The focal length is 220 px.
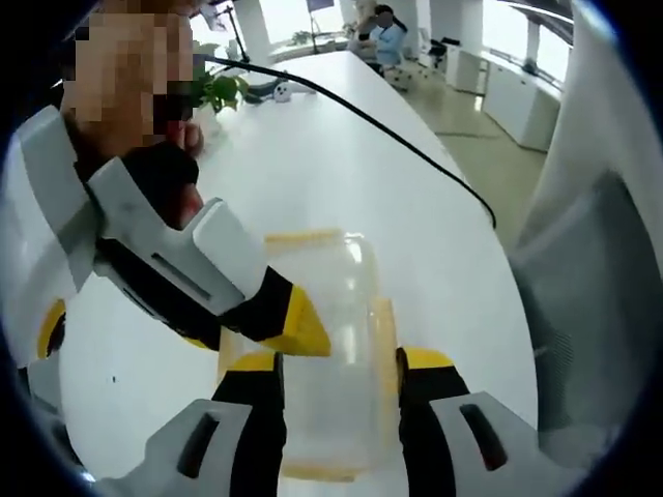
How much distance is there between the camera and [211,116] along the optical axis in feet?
1.261

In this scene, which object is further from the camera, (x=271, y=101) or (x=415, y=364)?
(x=271, y=101)

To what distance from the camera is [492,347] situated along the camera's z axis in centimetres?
16.2

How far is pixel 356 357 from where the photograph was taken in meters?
0.182

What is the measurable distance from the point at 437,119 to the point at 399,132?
82.90 inches

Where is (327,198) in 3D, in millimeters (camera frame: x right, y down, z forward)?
(-12, -69, 287)

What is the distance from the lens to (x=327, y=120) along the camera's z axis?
0.414 m

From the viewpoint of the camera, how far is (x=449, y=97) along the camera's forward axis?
2195 millimetres

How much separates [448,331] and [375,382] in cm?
8.3

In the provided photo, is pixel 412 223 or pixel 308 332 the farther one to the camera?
pixel 412 223

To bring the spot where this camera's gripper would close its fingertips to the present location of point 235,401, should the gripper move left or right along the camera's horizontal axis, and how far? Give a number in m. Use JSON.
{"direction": "left", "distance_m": 0.032}

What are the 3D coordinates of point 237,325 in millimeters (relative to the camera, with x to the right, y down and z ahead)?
(-40, 30, 78)

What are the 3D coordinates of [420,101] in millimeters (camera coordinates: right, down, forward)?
(1017, -1814, 2112)

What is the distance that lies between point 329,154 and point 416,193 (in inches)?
6.23

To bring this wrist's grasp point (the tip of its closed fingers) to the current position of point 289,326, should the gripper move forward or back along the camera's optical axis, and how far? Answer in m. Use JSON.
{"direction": "back", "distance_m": 0.044}

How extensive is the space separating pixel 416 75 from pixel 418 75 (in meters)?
0.019

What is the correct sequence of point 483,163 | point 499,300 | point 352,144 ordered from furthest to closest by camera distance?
point 483,163
point 352,144
point 499,300

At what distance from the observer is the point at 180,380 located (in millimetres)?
177

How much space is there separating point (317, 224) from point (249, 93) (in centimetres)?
61.1

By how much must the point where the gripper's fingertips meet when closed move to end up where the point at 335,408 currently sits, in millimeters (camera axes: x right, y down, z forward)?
(1, 90, 34)

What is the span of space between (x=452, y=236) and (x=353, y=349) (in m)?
0.167

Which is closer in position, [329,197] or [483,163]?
[329,197]

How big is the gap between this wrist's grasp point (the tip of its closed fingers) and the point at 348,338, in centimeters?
7.6

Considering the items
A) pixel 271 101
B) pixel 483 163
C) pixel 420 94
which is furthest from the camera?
pixel 420 94

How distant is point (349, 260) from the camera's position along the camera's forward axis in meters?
0.234

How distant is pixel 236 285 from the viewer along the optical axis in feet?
0.201

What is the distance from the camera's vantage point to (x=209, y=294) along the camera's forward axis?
63 millimetres
